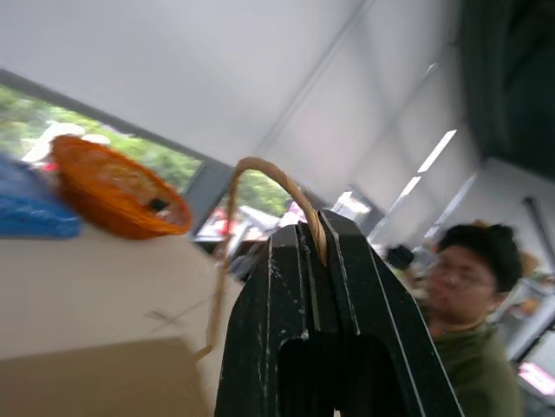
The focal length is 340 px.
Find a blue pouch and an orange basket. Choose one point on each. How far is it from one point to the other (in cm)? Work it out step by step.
Blue pouch: pixel (31, 212), depth ≈ 41.4 cm
Orange basket: pixel (120, 208), depth ≈ 51.2 cm
Difference across the image ≈ 6.5 cm
Depth difference = 51.2 - 41.4 = 9.8 cm
Total distance = sqrt(difference across the image^2 + depth difference^2) = sqrt(6.5^2 + 9.8^2) = 11.8 cm
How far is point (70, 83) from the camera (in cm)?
71.8
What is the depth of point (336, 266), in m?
0.067
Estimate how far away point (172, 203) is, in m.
0.721
